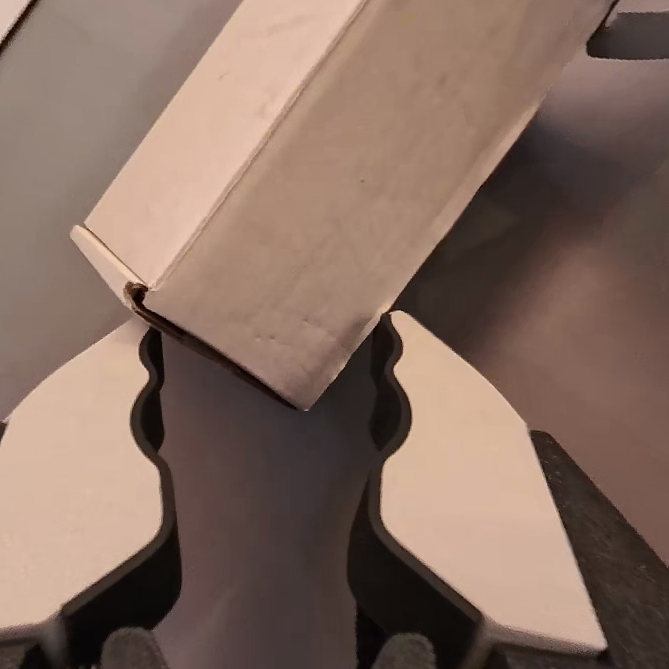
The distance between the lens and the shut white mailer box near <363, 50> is 11.0 centimetres.
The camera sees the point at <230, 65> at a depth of 14.6 centimetres.
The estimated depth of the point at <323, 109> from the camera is 10.9 centimetres.
